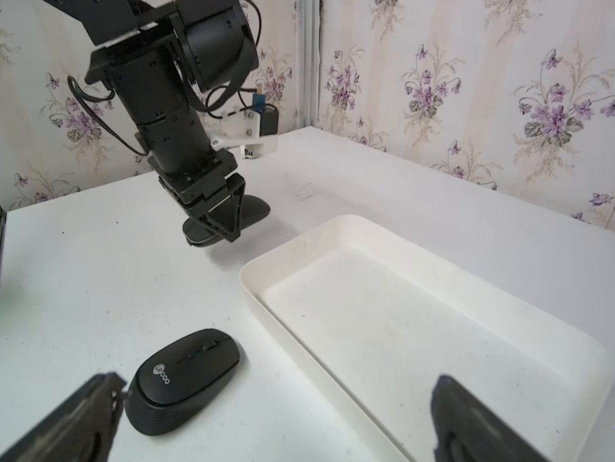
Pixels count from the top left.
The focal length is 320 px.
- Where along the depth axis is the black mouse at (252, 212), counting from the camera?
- 396 mm
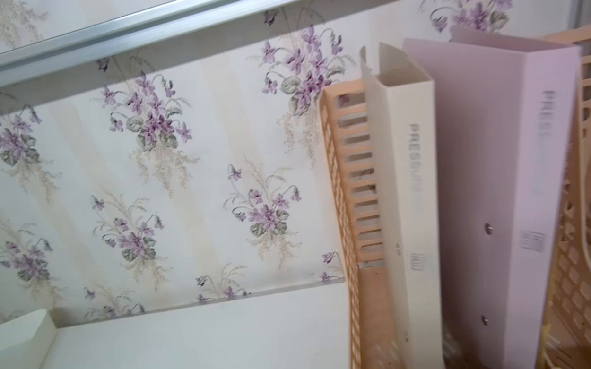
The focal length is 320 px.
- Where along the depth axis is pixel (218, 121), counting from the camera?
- 475 mm
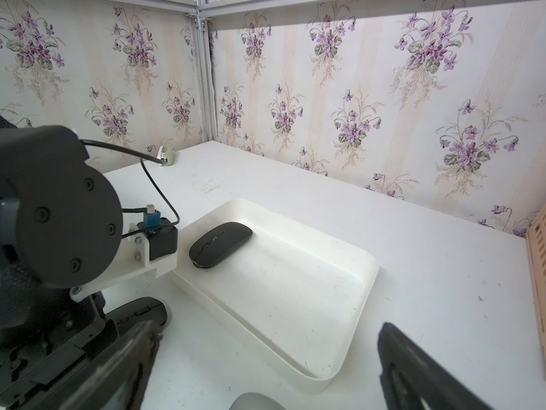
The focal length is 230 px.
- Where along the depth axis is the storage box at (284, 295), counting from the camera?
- 313 mm
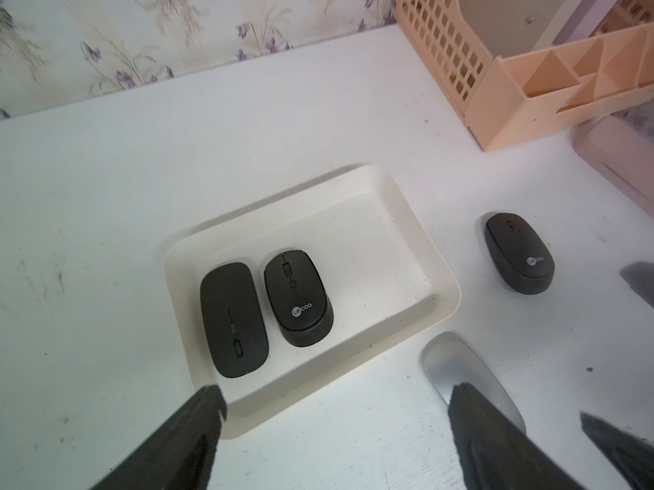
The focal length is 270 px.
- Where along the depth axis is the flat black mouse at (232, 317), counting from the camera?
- 286 mm
